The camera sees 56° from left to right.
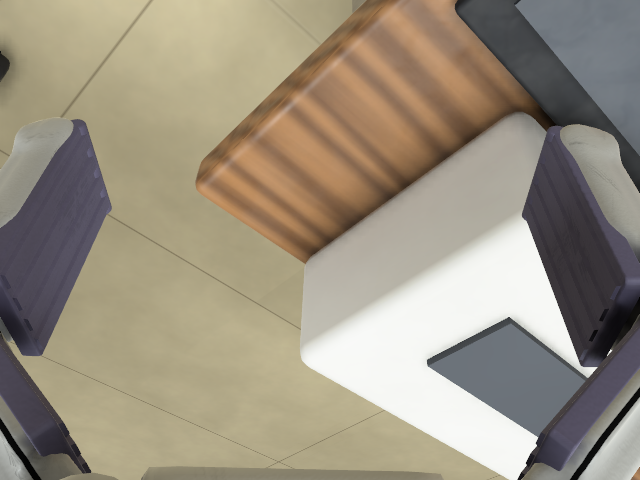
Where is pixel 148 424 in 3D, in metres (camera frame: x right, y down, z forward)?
(-0.728, 0.783, 2.571)

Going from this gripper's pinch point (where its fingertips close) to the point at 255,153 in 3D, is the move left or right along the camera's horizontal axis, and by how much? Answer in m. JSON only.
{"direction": "left", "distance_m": 0.068}

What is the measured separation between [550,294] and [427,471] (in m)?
2.502

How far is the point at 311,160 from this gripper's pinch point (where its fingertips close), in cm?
51.9

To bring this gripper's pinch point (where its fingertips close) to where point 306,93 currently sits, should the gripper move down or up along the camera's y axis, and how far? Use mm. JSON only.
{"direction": "up", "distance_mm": 127}

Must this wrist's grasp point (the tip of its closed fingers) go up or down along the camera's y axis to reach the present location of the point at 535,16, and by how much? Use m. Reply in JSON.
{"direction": "up", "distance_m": 0.173}

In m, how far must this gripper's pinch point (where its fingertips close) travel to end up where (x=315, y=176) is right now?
0.532

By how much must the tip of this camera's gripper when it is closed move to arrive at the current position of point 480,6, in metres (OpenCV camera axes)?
(0.136, -0.181, 0.376)

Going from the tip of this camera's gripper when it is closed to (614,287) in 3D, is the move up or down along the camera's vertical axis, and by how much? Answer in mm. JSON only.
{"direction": "down", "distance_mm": 24}

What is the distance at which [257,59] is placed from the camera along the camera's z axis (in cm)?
139.2

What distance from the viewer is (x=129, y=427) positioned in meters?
2.592

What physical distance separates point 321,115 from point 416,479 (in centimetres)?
56.8

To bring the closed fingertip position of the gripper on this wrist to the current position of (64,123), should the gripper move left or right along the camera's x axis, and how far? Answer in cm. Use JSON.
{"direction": "left", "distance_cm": 5.1}

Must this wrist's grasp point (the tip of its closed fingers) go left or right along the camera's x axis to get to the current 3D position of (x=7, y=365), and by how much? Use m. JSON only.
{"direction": "left", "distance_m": 0.042}

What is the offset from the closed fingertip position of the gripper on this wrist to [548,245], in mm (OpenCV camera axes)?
(49, 18, -9)

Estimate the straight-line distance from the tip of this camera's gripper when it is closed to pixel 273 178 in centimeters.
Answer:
53.7

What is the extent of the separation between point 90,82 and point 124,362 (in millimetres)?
1175

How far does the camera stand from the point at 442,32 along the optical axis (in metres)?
0.547

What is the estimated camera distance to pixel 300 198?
0.687m

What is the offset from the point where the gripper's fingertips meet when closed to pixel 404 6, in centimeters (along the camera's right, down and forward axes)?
(7.5, -18.8, 39.6)
